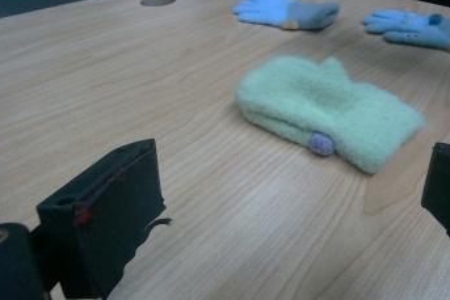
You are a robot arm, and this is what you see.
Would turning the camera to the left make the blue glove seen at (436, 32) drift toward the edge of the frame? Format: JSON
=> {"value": "yes"}
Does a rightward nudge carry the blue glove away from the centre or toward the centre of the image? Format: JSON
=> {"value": "away from the centre"}
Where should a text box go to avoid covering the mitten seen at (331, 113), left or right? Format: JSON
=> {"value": "left"}
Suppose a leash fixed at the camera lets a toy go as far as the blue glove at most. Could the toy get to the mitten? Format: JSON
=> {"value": "yes"}
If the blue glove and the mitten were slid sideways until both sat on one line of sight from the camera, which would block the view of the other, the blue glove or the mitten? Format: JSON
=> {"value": "the mitten"}
